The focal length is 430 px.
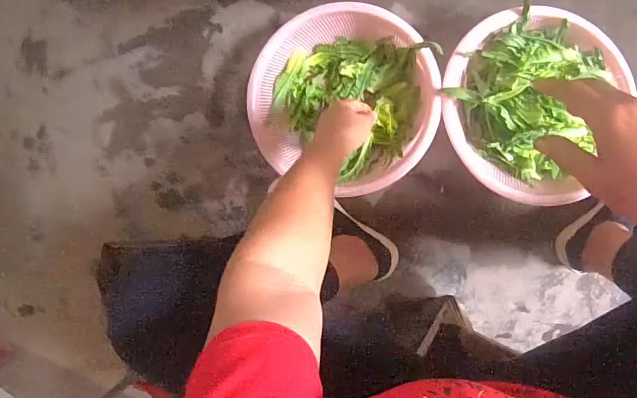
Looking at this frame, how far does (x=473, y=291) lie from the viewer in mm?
688

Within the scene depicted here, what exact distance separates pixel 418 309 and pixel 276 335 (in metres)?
0.49

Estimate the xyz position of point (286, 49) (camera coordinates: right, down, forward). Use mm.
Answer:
(-55, -238, 648)

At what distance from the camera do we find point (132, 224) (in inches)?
34.72

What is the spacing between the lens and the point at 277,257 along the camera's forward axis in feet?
1.11

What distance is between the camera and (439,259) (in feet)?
2.30

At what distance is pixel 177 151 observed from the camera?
82.2cm

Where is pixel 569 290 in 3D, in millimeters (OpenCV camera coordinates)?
(423, 147, 618)

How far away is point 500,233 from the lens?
25.85 inches

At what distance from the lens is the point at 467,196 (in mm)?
668

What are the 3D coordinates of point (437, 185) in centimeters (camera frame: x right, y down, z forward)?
(19.3, -2.5, 67.8)

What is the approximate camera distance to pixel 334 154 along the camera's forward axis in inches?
18.60

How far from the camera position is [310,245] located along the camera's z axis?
0.37 meters

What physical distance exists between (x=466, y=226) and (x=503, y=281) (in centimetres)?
11.8
